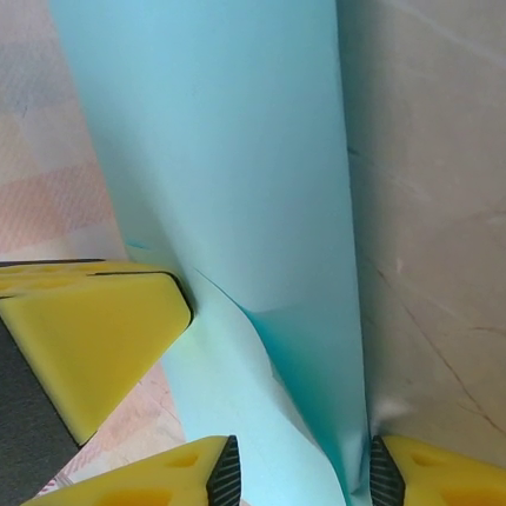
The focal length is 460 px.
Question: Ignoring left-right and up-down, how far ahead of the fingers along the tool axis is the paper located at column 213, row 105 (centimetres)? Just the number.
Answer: 2.2

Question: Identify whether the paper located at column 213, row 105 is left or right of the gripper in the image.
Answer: left

